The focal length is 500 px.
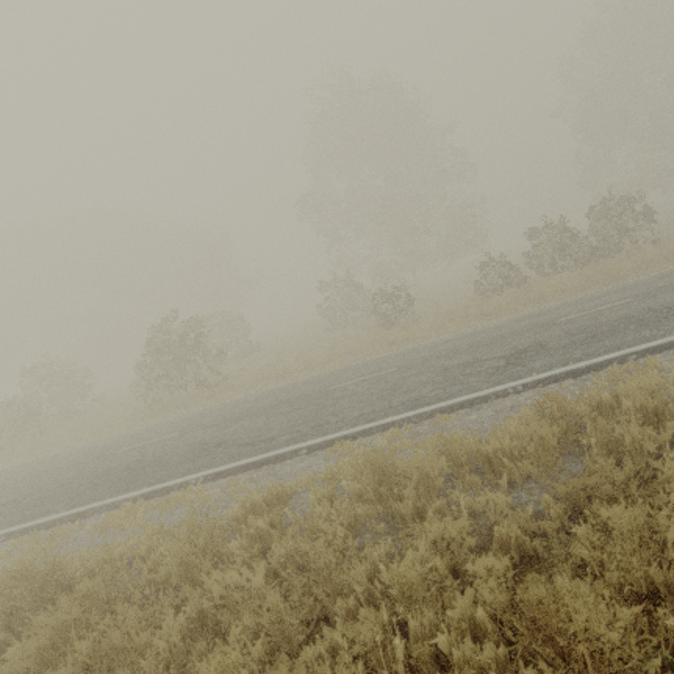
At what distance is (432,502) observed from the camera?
220 inches

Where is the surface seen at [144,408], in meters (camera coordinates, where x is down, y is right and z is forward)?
(2.97, -8.06, 21.66)

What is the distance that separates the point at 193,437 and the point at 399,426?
18.9ft

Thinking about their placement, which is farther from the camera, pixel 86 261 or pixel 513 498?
pixel 86 261

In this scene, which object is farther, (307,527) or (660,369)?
(660,369)

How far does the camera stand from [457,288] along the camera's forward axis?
3152 centimetres

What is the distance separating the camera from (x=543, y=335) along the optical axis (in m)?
10.9

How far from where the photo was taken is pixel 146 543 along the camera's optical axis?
21.2 feet

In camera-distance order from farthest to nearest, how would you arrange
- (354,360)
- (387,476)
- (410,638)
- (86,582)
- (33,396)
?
(33,396) → (354,360) → (387,476) → (86,582) → (410,638)

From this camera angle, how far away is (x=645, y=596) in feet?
12.2

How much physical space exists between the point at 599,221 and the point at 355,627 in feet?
71.2

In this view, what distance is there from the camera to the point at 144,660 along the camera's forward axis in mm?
4509

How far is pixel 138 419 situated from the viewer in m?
19.7

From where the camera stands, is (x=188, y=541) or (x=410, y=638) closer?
(x=410, y=638)

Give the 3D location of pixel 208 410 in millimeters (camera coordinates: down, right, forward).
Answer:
(2202, -3886, 15621)

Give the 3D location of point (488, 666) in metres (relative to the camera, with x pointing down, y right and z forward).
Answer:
(2.21, 1.03, 3.45)

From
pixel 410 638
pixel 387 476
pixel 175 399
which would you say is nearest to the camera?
pixel 410 638

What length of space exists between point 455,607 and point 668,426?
3308 millimetres

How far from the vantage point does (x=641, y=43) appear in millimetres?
33313
